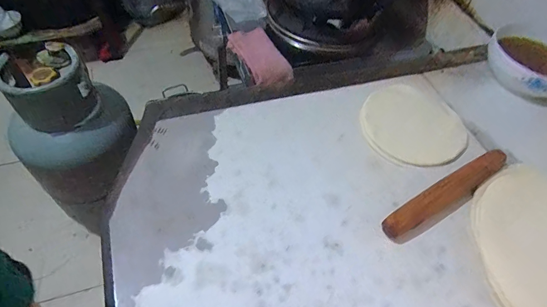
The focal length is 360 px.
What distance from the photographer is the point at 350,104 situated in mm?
627

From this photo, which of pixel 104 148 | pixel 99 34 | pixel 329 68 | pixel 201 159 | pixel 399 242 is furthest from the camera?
pixel 99 34

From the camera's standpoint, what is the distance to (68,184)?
1.018 metres

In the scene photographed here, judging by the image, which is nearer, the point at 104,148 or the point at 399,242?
the point at 399,242

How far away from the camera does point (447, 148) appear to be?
0.584 m

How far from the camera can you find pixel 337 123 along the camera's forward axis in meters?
0.606

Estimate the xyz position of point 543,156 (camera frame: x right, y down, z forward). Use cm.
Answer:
(49.0, 0.6, 64.7)

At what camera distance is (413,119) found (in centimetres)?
61.0

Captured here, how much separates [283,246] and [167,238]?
153 mm

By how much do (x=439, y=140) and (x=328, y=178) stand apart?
203 millimetres

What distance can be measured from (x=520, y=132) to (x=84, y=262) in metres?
1.320

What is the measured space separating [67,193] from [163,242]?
729 millimetres

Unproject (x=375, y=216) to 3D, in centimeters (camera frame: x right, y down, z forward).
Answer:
(14.6, 9.0, 50.9)

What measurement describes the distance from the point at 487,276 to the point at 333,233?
0.204m

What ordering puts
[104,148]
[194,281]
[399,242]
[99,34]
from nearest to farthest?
[194,281]
[399,242]
[104,148]
[99,34]

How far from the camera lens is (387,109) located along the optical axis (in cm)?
62.0

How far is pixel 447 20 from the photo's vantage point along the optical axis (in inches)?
36.41

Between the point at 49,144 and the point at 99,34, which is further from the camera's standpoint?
the point at 99,34

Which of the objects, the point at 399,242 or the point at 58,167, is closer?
the point at 399,242

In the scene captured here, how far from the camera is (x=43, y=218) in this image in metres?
1.336

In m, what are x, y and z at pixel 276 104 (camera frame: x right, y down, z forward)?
(0.005, -0.085, 0.624)

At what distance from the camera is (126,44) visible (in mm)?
1843

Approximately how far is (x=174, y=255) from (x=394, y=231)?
11.35 inches
